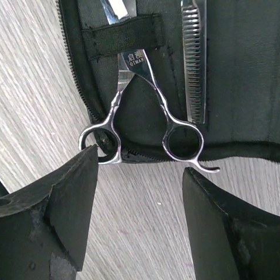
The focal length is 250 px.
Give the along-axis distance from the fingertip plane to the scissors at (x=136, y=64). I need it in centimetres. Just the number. 3.6
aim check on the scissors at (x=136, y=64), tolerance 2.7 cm no
